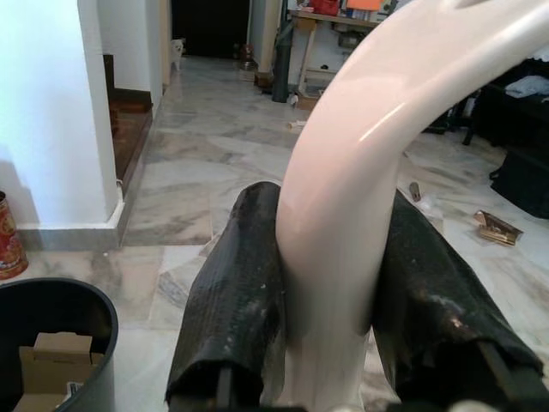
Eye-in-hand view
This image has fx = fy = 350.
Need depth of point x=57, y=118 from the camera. 0.849 meters
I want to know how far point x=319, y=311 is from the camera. 0.065 meters
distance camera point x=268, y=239 0.062 meters
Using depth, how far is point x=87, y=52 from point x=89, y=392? 0.741 meters
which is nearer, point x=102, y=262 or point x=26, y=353 point x=26, y=353
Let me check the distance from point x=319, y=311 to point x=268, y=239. 0.017 meters
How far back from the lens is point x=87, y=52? 0.808 meters
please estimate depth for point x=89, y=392 0.453 meters
